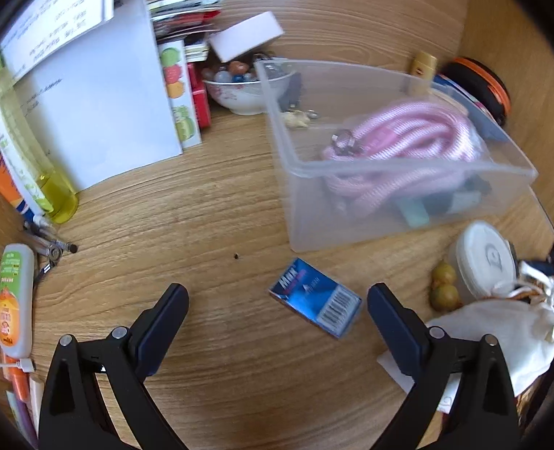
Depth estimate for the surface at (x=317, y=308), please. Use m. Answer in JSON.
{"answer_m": 0.113}
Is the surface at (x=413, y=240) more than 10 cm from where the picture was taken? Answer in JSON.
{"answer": true}
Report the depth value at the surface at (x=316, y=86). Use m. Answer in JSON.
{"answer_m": 0.191}
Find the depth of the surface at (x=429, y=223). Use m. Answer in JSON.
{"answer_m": 0.142}
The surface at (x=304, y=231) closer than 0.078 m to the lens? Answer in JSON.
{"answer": false}
